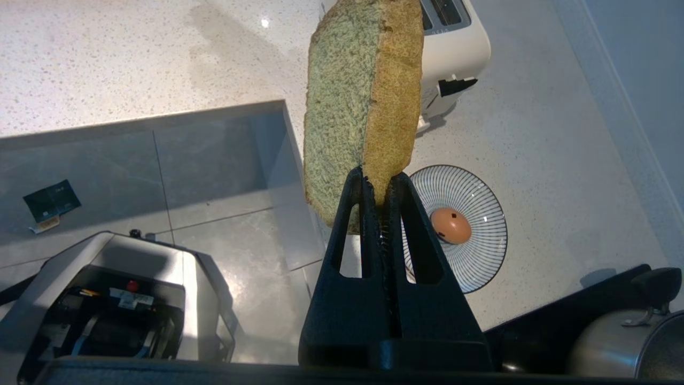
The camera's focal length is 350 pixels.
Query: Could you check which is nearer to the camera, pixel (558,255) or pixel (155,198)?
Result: pixel (558,255)
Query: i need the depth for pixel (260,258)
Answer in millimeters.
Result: 1263
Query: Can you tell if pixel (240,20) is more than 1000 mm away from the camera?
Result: no
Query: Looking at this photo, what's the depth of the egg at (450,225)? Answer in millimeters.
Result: 461
